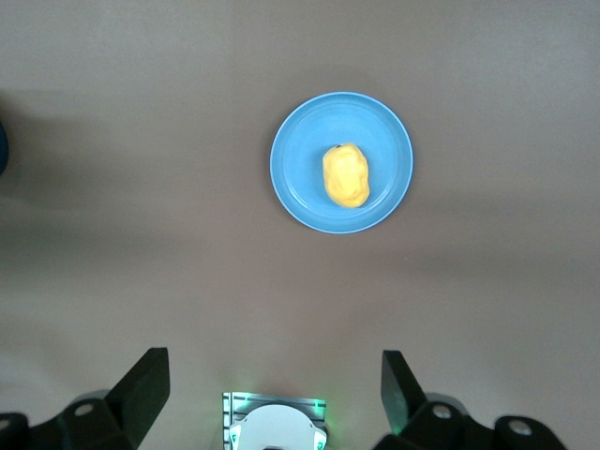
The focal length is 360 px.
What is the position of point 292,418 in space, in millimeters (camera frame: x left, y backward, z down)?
(17, -660, 352)

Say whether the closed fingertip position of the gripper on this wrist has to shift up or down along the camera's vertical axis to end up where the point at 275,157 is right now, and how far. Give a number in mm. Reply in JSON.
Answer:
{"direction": "up", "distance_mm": 157}

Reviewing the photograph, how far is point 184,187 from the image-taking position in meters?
0.548

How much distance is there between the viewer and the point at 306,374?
2.143ft

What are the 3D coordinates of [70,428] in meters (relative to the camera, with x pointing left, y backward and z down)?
(0.063, -0.098, 0.055)

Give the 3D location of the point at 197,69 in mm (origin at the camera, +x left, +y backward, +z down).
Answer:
(143, -493, -214)

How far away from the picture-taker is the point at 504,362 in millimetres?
629

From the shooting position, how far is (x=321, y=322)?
2.023 ft

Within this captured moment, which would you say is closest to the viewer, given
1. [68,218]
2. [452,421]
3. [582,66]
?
[452,421]

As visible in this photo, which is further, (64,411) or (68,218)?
(68,218)

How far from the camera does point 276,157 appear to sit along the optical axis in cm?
51.6

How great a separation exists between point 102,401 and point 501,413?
2.494 ft

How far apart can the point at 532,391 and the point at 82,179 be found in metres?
0.840

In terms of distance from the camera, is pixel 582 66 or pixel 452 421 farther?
pixel 582 66

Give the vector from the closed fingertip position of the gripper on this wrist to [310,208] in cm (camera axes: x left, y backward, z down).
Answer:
(-2.3, -38.1, -8.7)

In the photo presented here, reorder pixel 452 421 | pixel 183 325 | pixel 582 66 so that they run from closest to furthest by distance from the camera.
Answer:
1. pixel 452 421
2. pixel 582 66
3. pixel 183 325

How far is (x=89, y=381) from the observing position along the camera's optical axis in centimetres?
67.7

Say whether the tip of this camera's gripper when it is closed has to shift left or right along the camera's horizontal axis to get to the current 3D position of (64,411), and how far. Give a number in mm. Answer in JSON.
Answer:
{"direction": "left", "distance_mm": 59}

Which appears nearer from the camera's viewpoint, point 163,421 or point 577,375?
point 577,375

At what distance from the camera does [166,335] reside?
2.090 ft

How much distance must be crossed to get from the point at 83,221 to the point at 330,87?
433 millimetres

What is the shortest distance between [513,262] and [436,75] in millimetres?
311

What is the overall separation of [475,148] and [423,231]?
0.458 ft

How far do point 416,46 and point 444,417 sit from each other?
485mm

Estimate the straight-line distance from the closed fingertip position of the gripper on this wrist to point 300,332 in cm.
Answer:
47.7

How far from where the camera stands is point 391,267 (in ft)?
1.896

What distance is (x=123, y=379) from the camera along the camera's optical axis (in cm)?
12.4
